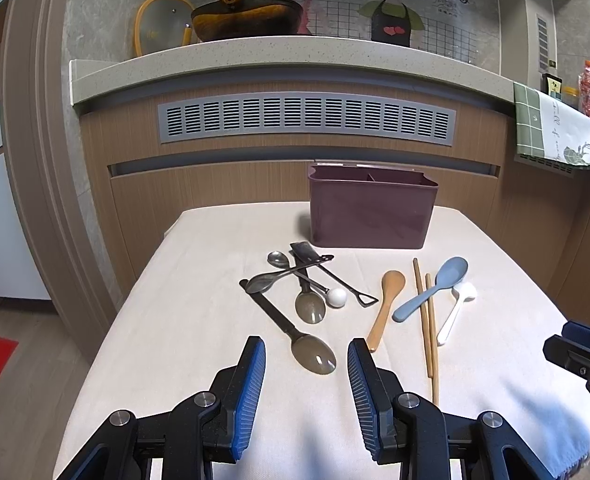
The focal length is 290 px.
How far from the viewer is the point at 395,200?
37.8cm

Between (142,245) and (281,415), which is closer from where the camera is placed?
(281,415)

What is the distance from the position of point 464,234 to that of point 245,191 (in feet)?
1.41

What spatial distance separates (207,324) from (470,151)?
1.989 ft

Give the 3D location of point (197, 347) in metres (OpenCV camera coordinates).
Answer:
(-0.096, 0.102, 0.254)

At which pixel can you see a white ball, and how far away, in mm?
(336, 298), 303 mm

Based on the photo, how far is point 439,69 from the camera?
1.410ft

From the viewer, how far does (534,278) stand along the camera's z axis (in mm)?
691

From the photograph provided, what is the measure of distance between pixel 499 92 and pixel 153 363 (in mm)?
745

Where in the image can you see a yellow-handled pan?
(247, 18)

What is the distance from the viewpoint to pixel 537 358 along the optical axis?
21.3cm

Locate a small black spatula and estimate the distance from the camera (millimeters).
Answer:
(336, 276), 357 millimeters

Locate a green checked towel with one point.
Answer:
(556, 130)

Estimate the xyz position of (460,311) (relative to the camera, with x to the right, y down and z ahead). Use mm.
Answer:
(195, 81, 292)

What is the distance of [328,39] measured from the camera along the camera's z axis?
16.22 inches

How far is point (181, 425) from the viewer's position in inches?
2.38

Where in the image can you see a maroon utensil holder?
(372, 215)

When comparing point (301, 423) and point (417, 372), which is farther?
point (417, 372)

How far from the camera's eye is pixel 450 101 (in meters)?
0.48

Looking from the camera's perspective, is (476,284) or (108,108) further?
(108,108)

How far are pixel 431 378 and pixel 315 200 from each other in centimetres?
26.5

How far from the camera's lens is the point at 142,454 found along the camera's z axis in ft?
0.18

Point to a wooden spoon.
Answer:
[385,308]
